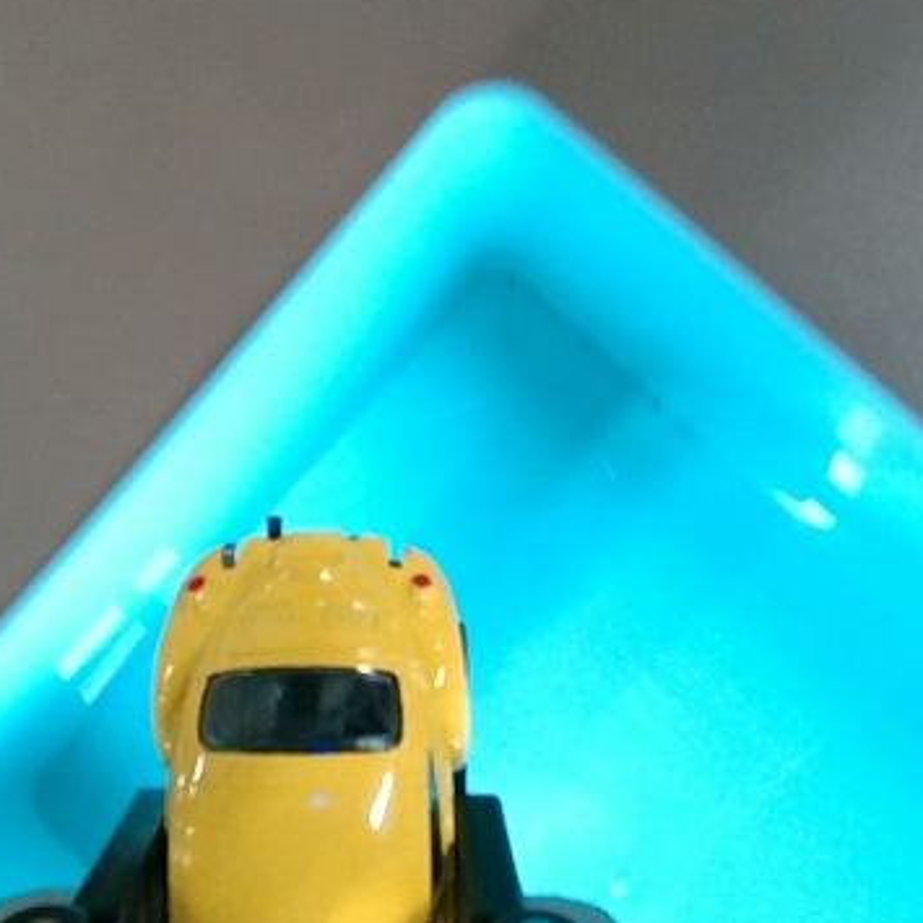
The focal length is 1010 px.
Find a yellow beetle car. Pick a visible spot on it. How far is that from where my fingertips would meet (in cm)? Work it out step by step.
Where the fingertips would meet: pixel (322, 851), depth ≈ 16.4 cm
Yellow beetle car: pixel (310, 703), depth ≈ 13.2 cm
Forward = object depth - fingertip depth = 13.2 - 16.4 = -3.2 cm
Right of the fingertips ≈ 0.1 cm
Down from the fingertips ≈ -3.1 cm
Distance = √(forward² + right² + down²) = √((-3.2)² + 0.1² + (-3.1)²) = 4.5 cm
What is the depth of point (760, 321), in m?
0.195
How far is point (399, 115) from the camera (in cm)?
29.6
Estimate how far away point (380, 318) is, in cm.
25.7
